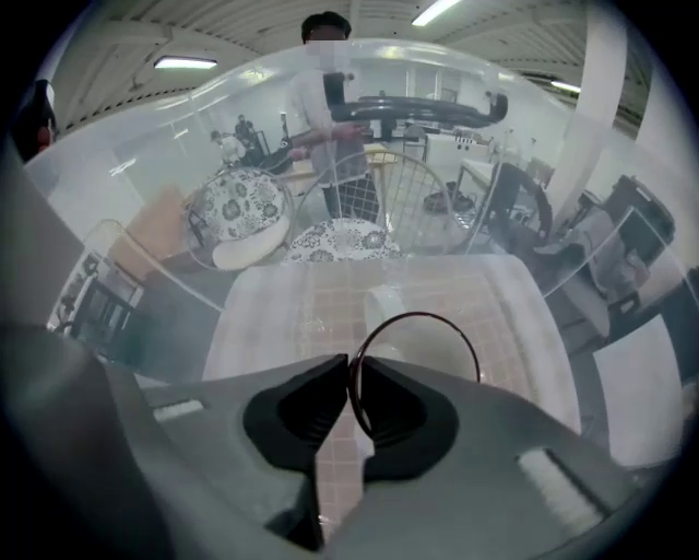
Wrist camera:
Is the point at x=461, y=267 farther from the camera than the point at x=256, y=365, or is it the other way around? Tell me briefly.
Looks like the point at x=461, y=267.

Guess how far the pale gridded floor @ x=328, y=306 is from the lens. Tell me briefly.
It's 268 mm away.

What's the spatial distance between the point at x=315, y=284 and the pale gridded floor @ x=328, y=306? Tell me briefly.
approx 51 mm

If I drew a straight line from the point at x=461, y=267 to the point at x=256, y=365, how long would it be? Tell me briefly.
It comes to 398 mm.

What is the direct line distance between the point at x=237, y=361 and the point at x=355, y=275? Tell me briefly.
That's roughly 252 mm.

